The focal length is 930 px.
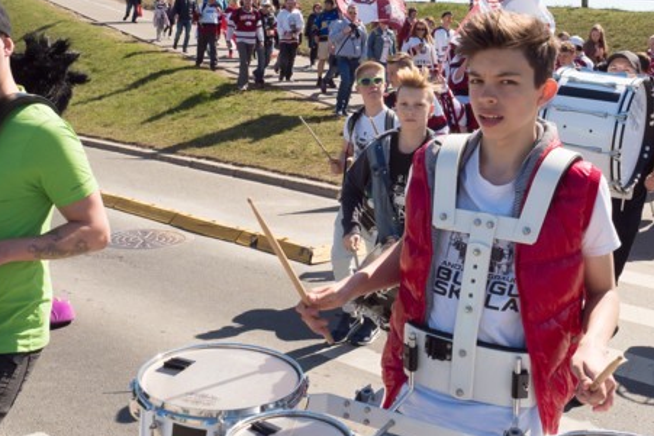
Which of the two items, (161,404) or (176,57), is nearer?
(161,404)

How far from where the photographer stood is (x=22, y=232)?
10.4 feet

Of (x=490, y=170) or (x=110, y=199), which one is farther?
(x=110, y=199)

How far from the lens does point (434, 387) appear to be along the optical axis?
2.72 meters

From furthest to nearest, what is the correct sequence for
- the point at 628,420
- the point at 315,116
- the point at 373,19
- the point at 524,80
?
1. the point at 315,116
2. the point at 373,19
3. the point at 628,420
4. the point at 524,80

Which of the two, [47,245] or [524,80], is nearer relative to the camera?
[524,80]

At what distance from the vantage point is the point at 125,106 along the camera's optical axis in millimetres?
20654

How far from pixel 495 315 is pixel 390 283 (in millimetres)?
526

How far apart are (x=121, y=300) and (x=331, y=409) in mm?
5326

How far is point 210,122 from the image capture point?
706 inches

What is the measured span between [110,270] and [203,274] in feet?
2.95

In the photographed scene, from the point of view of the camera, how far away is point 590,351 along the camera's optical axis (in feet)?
8.20

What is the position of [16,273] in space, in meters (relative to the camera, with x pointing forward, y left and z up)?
(3.16, 1.05, -0.19)

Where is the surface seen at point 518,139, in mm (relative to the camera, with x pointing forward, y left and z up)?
(2647, -547, 224)

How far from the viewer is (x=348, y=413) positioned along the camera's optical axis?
2.82m

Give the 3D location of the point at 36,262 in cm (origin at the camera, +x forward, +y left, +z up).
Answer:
(326, 102, -16)

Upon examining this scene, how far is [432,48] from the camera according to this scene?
57.2ft

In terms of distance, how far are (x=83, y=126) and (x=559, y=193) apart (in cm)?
1794

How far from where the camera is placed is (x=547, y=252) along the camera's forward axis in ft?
8.33

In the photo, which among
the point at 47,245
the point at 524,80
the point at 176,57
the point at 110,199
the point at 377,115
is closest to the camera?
the point at 524,80

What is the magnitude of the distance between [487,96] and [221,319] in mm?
5142

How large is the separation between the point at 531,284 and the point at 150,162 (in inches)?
538

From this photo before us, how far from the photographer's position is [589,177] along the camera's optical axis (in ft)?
8.46
